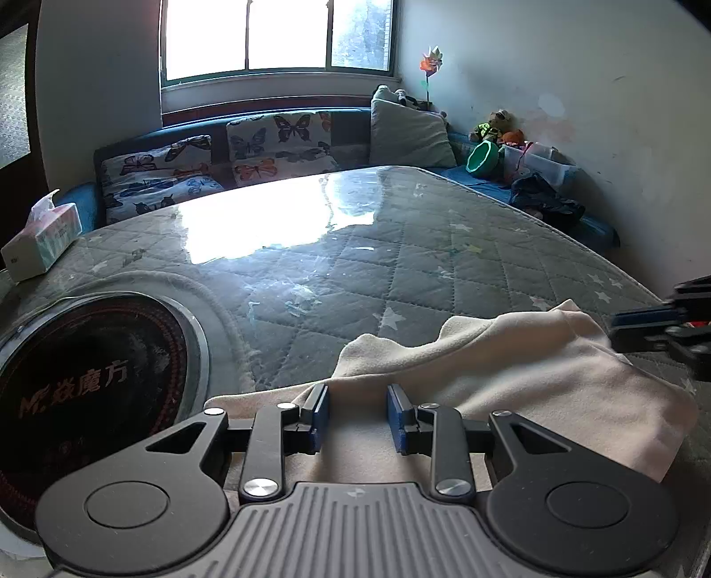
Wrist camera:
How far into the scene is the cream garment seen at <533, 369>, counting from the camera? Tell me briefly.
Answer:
Close to 17.7 cm.
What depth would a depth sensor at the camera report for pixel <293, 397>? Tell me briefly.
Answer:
Roughly 16.8 cm.
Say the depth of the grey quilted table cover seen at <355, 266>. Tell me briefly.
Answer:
About 30.2 cm from the camera.
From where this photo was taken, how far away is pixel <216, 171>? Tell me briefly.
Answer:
Somewhere near 152.6 cm.
